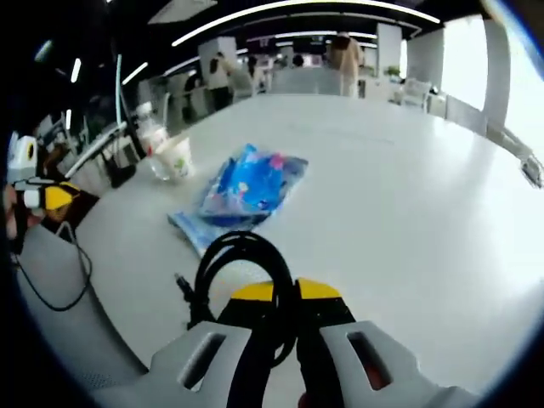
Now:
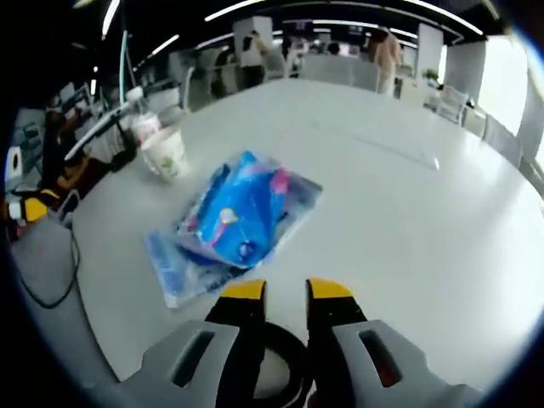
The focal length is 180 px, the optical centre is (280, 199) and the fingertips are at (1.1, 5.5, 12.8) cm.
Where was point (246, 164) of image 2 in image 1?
[249, 153]
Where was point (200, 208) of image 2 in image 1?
[219, 186]
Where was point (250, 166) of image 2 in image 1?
[253, 154]
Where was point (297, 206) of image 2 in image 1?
[291, 176]
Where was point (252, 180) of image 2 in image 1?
[256, 163]
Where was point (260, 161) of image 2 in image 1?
[259, 150]
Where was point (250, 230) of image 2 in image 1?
[262, 194]
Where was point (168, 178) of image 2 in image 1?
[178, 178]
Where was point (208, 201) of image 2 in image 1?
[225, 180]
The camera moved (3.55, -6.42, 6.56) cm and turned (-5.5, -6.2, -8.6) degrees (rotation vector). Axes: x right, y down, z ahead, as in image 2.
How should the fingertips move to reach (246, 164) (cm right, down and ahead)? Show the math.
Same point in image 1: (249, 153)
Lens distortion: small
Corrected for the turn = (249, 153) rotated by (5.5, 6.2, 8.6) degrees = (277, 132)
Shift in y = 132 - 164 = -32 px
Pixels from centre = 132 - 199 = -67 px
Depth = (focal length × move down - pixels from centre × move ahead) / shift = (180 × (-6.42) - (-67) × 6.56) / (-32) = (-1155.6 - (-439.52)) / (-32) = -716.08 / (-32) = 22.4 cm
Right of the camera ≈ -4.4 cm
Down from the camera ≈ -4.5 cm
Offset = (right, down, depth) - fingertips = (-4.4, -4.5, 22.4) - (1.1, 5.5, 12.8) = (-5.5, -10.0, 9.6) cm
If I closed now, would that point be between the fingertips? no
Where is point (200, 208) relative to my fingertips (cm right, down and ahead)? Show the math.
Same point in image 1: (219, 186)
Lens distortion: small
Corrected for the turn = (219, 186) rotated by (5.5, 6.2, 8.6) degrees = (243, 162)
Shift in y = 162 - 208 = -46 px
Pixels from centre = 162 - 199 = -37 px
Depth = (focal length × move down - pixels from centre × move ahead) / shift = (180 × (-6.42) - (-37) × 6.56) / (-46) = (-1155.6 - (-242.72)) / (-46) = -912.88 / (-46) = 19.8 cm
Right of the camera ≈ -9.6 cm
Down from the camera ≈ 1.1 cm
Offset = (right, down, depth) - fingertips = (-9.6, 1.1, 19.8) - (1.1, 5.5, 12.8) = (-10.7, -4.4, 7.0) cm
If I closed now, would that point be between the fingertips? no
